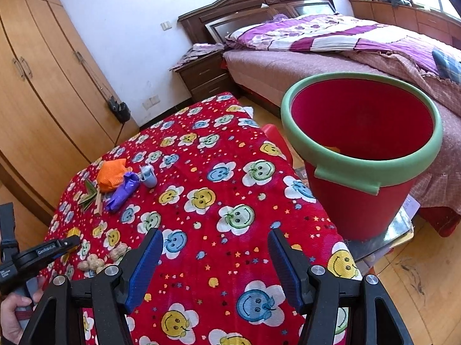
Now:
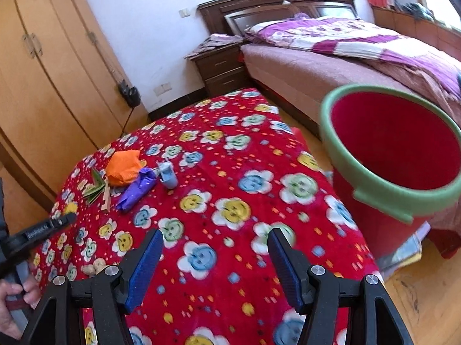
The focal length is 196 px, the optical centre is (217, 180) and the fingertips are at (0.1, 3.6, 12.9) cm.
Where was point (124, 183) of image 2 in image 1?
[112, 188]
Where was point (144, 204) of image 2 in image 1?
[130, 204]
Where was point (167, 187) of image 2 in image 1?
[148, 186]
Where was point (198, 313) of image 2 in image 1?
[171, 290]
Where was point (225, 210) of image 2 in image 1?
[194, 199]
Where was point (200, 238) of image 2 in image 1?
[174, 225]
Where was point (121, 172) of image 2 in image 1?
[110, 178]
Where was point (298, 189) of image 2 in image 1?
[257, 173]
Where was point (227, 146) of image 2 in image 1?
[199, 146]
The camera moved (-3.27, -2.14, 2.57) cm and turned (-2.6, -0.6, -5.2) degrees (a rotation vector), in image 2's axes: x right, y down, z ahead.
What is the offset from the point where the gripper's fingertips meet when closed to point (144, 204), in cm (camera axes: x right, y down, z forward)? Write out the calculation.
Same point in image 1: (130, 204)
Lens distortion: small
With the camera's turn undone = (130, 204) rotated by (2.6, 0.6, 5.2) degrees = (131, 187)
Parallax in y = 187 − 204 = -17 px
Pixels from centre = 187 − 180 = 7 px
Depth = (focal length × move down − pixels from centre × move ahead) ÷ parallax = (196 × (-2.14) − 7 × 2.57) ÷ (-17) = (-419.44 − 17.99) ÷ (-17) = -437.43 ÷ (-17) = 25.7 cm
Right of the camera ≈ -10.0 cm
Down from the camera ≈ 3.4 cm
From the fingertips = (right, down, depth) − fingertips = (-10.0, 3.4, 25.7) − (0.1, 3.6, 12.9) = (-10.1, -0.2, 12.8) cm
Between the fingers? no
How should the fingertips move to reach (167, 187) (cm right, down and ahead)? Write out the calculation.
Same point in image 1: (148, 186)
Lens distortion: too large to triangulate
Depth ≈ 24.8 cm
Right of the camera = (x − centre x) × depth ÷ focal length = (167 − 217) × 24.8 ÷ 196 = -6.3 cm
Down from the camera = (y − centre y) × depth ÷ focal length = (187 − 180) × 24.8 ÷ 196 = 0.9 cm
From the fingertips = (right, down, depth) − fingertips = (-6.3, 0.9, 24.8) − (0.1, 3.6, 12.9) = (-6.4, -2.7, 11.9) cm
Between the fingers? no
